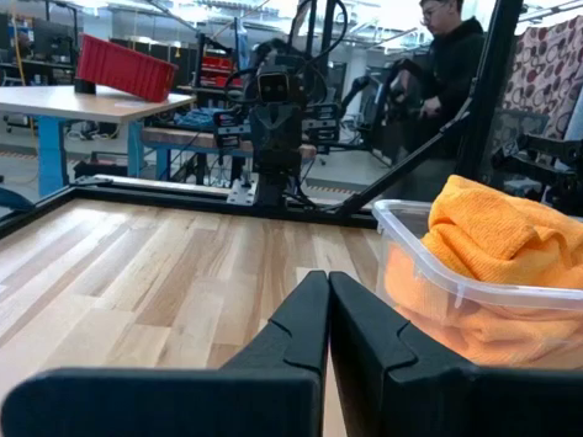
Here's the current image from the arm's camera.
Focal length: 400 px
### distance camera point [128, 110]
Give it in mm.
1569 mm

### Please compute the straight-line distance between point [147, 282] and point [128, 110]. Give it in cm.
128 cm

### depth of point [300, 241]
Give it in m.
0.67 m

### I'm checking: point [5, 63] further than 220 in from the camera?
No

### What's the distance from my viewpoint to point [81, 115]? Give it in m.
1.37 m

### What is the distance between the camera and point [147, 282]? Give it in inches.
19 in

